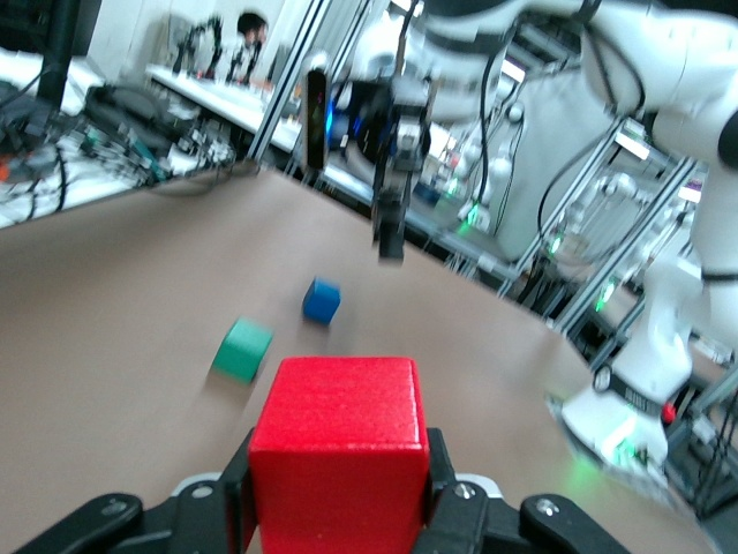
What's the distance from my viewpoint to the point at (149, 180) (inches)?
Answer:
around 36.0 inches
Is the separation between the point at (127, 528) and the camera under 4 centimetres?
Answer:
no
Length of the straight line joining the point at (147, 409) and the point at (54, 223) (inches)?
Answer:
around 14.1 inches
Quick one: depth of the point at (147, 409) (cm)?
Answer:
around 44.1 centimetres
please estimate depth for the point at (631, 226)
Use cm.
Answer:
around 150.5 centimetres
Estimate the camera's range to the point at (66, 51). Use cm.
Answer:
around 85.2 centimetres
